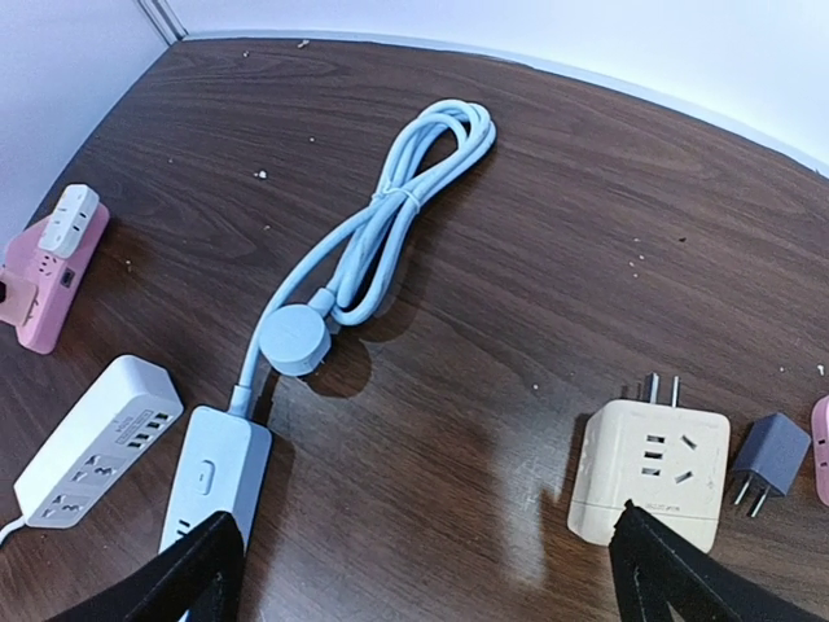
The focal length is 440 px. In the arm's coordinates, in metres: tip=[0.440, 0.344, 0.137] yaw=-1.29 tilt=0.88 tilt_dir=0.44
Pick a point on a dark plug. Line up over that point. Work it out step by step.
Dark plug: pixel (772, 452)
Spot straight below the gripper: (474, 522)
Gap right in the picture ≈ 0.149 m
Gap up in the picture ≈ 0.012 m
Picture right, in the arm's axes = (cos(yaw), sin(yaw)) = (cos(-1.29), sin(-1.29)) = (0.277, -0.961)
Picture up, in the arm's axes = (-sin(yaw), cos(yaw)) = (0.961, 0.277)
Move = gap right × picture right + gap up × picture up = 0.149 × (0.277, -0.961) + 0.012 × (0.961, 0.277) = (0.053, -0.140) m
New position = tip + move = (0.440, 0.344) + (0.053, -0.140) = (0.493, 0.204) m
Length of the move = √(0.053² + (-0.140)²) = 0.150 m
Lined up to begin with (within 0.02 m)? 0.150 ≥ 0.02, so no
